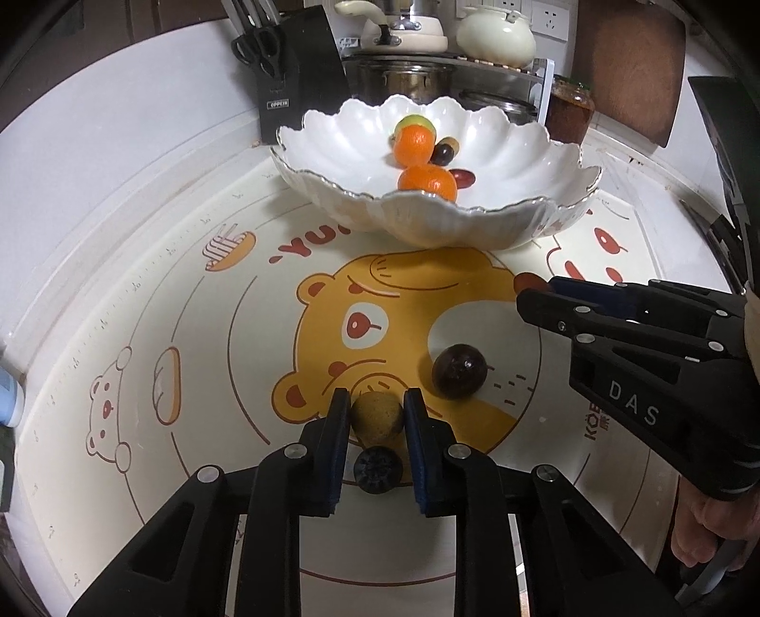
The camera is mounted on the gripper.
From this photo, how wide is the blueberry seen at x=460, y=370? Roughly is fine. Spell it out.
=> one inch
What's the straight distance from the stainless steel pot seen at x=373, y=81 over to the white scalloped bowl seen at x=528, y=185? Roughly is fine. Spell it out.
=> sixteen inches
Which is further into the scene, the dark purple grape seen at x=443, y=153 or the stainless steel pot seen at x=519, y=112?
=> the stainless steel pot
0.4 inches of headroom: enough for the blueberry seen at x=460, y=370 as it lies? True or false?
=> false
